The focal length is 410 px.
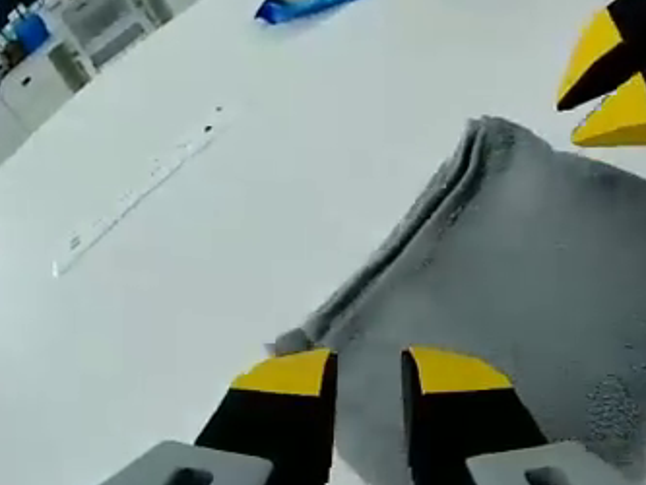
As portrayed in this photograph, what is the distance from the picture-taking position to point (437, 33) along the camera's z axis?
1.220ft

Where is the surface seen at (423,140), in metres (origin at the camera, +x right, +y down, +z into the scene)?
(0.075, -0.075, 0.293)

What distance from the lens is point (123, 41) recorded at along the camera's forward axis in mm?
2072

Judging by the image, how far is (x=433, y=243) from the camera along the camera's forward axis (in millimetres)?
219

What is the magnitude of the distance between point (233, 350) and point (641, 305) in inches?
9.16

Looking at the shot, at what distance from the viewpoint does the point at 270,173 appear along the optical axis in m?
0.34

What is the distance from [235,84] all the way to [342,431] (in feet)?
1.35

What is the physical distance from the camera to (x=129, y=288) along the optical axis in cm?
32.6

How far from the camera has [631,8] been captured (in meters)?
0.11

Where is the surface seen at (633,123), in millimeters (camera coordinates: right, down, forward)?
(110, -38, 111)

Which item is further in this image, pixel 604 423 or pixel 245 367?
pixel 245 367

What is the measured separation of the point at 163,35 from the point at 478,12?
669 mm

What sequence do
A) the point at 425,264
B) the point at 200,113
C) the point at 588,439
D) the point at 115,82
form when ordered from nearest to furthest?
the point at 588,439 → the point at 425,264 → the point at 200,113 → the point at 115,82

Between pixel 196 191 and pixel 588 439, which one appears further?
pixel 196 191

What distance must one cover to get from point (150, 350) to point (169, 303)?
40 mm

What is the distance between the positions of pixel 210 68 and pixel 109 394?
440mm

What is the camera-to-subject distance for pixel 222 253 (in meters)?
0.31

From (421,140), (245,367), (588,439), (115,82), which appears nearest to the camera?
(588,439)

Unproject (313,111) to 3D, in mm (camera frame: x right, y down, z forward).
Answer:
(-11, -120, 369)

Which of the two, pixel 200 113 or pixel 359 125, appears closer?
pixel 359 125

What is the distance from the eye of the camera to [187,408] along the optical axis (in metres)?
0.24

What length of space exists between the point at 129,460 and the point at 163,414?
0.05 metres

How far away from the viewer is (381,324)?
209mm
